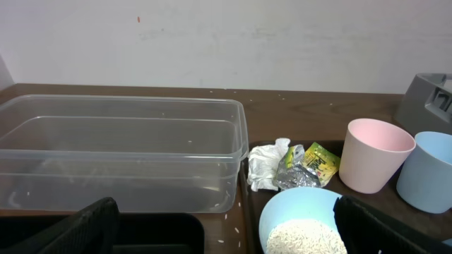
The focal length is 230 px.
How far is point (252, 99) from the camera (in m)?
0.562
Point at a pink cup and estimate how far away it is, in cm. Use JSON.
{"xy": [376, 152], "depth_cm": 26.4}
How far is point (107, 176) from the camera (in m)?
0.242
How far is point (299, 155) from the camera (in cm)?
28.5
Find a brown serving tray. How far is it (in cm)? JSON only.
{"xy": [432, 224], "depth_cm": 27.5}
